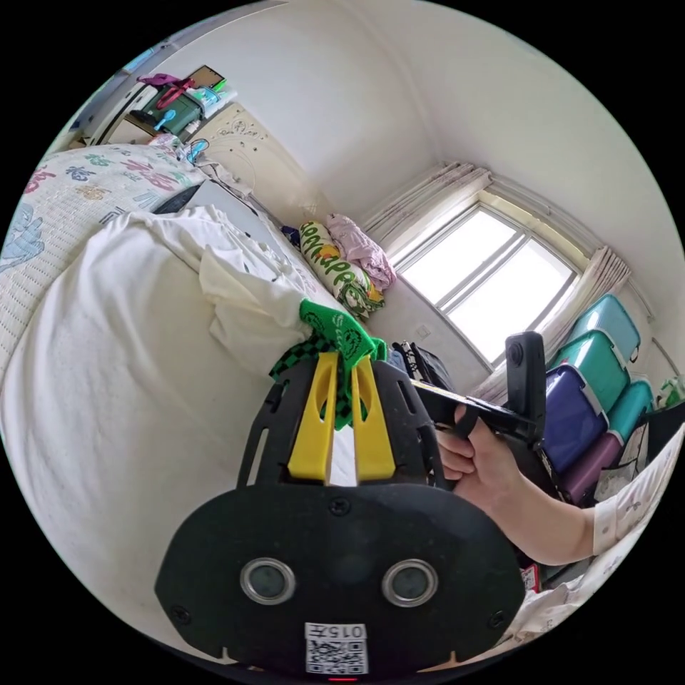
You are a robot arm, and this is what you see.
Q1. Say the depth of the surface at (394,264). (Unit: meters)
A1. ~2.44 m.

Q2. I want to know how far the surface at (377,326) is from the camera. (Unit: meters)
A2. ~2.15 m.

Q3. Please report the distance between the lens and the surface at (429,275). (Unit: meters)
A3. ~2.32 m.

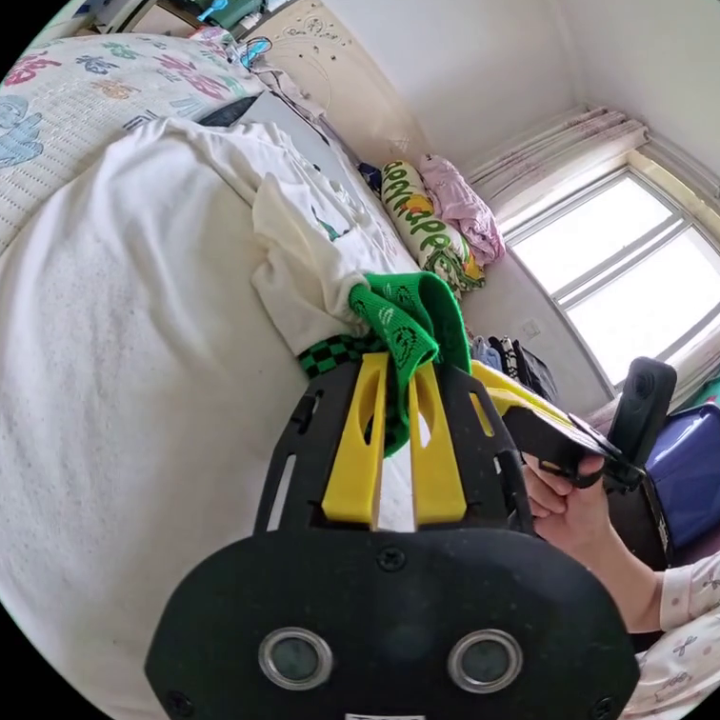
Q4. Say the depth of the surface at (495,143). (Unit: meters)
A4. ~2.06 m.

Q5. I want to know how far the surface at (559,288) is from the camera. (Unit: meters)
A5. ~1.81 m.

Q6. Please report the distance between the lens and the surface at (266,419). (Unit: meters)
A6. ~0.18 m.

